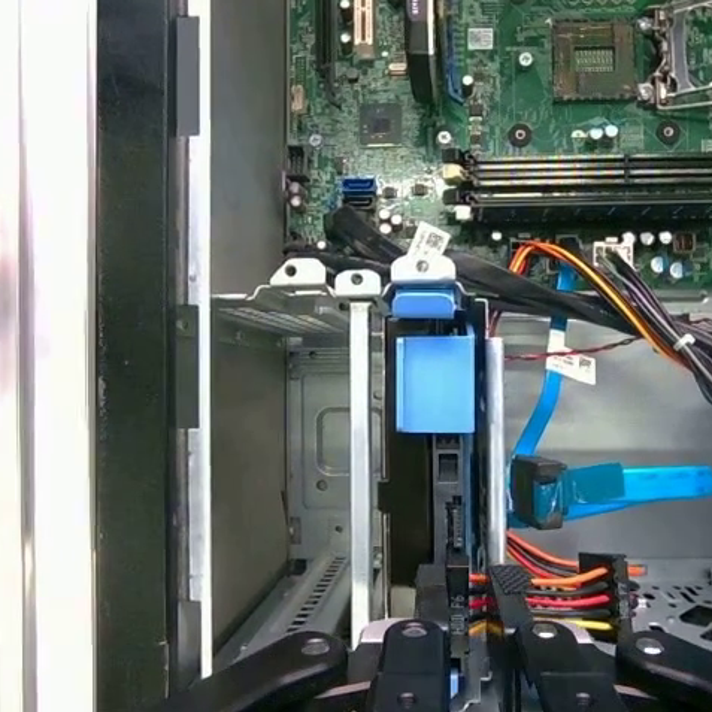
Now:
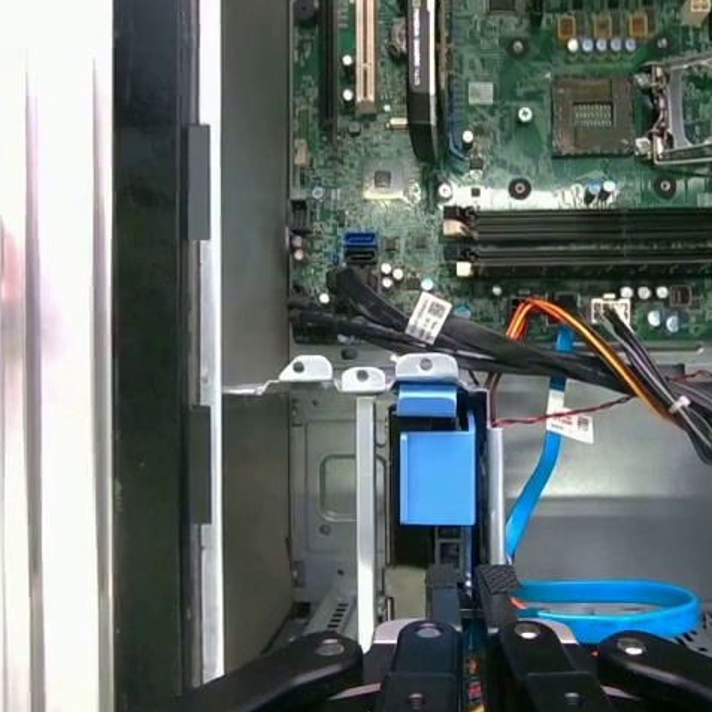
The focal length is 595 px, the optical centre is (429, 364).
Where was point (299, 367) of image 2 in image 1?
[291, 271]
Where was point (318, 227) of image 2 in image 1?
[316, 175]
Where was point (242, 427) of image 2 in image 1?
[235, 367]
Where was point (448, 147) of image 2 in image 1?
[447, 90]
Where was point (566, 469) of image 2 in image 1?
[568, 422]
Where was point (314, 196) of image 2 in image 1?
[311, 143]
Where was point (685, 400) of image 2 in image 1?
[690, 338]
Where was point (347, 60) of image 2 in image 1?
[344, 4]
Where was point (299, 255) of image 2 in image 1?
[296, 202]
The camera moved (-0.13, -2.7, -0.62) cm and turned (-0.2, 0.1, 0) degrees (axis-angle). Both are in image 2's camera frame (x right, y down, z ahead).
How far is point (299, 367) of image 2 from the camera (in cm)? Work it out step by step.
In image 1: (291, 271)
Lens distortion: small
With the camera's turn undone = (291, 271) rotated by (0.2, -0.1, 0) degrees = (290, 269)
Disparity in y = 269 − 367 = -98 px
Pixels from centre = 269 − 364 = -95 px
Depth = (focal length × move down − pixels from centre × move ahead) ÷ disparity = (595 × (-2.7) − (-95) × (-0.62)) ÷ (-98) = (-1606.5 − 58.9) ÷ (-98) = -1665.4 ÷ (-98) = 17.0 cm
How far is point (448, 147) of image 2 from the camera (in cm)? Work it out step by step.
In image 1: (447, 90)
Lens distortion: small
With the camera's turn undone = (447, 90) rotated by (0.2, -0.1, 0) degrees = (446, 87)
Disparity in y = 87 − 147 = -60 px
Pixels from centre = 87 − 364 = -277 px
Depth = (focal length × move down − pixels from centre × move ahead) ÷ disparity = (595 × (-2.7) − (-277) × (-0.62)) ÷ (-60) = (-1606.5 − 171.74) ÷ (-60) = -1778.24 ÷ (-60) = 29.6 cm
